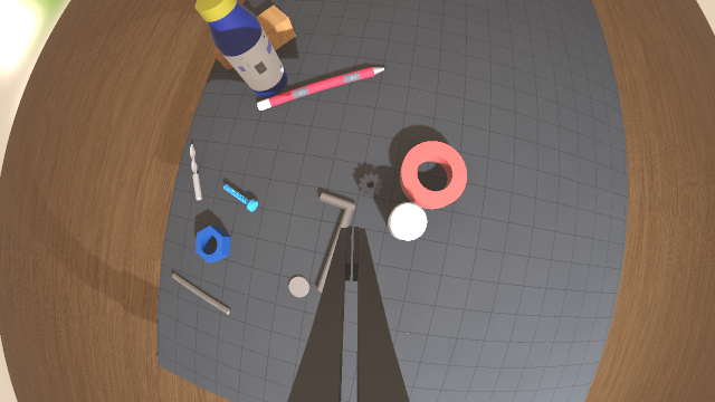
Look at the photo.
Looking through the camera, the hex key at x=343, y=223 is about 25 cm away.
The segment joining the nut at x=206, y=243 and the gear at x=373, y=181 has a length of 18 cm.
The scene depth at the gear at x=373, y=181 is 25 cm.
The distance of the pen at x=318, y=86 from the bolt at x=241, y=198 is about 13 cm.
Relative to the cylinder at x=407, y=221, the bolt at x=241, y=198 is further back by 4 cm.
The coin at x=298, y=286 appears at a camera distance of 25 cm.
Relative to the camera, the nut at x=206, y=243 sits at a depth of 26 cm.
